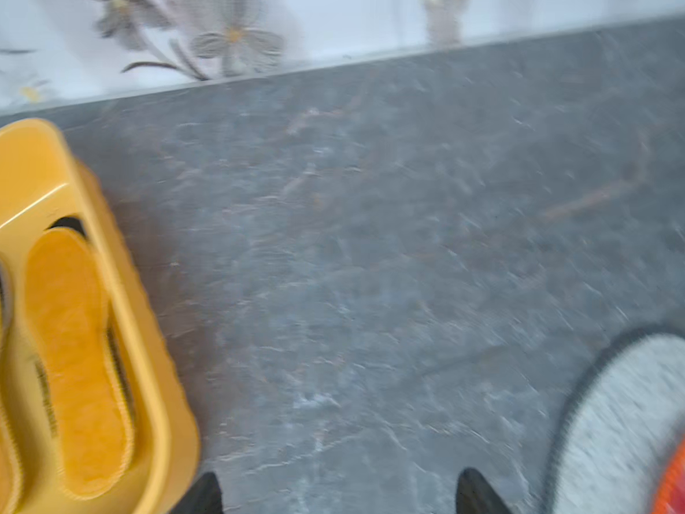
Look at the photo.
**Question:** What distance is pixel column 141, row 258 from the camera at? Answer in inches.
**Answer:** 14.3 in or so.

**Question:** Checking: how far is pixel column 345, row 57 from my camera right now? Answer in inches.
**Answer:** About 17.0 in from the camera.

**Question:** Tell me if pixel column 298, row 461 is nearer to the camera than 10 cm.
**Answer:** No

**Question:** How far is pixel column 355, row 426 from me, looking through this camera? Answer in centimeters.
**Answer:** It's roughly 27.8 cm from the lens.

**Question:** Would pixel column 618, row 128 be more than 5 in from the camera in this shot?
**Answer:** Yes

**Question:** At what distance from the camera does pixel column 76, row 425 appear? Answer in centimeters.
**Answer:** I'd estimate 27.7 cm.

